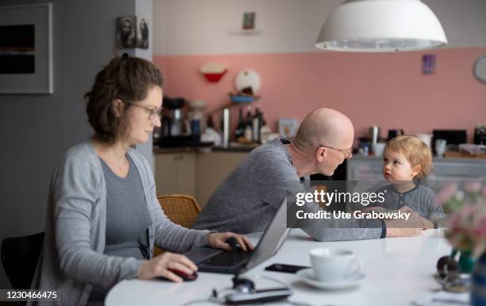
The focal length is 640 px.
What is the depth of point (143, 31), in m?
3.97
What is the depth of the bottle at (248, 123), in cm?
655.1
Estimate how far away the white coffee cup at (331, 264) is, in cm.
153.7
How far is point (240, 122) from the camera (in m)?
6.64
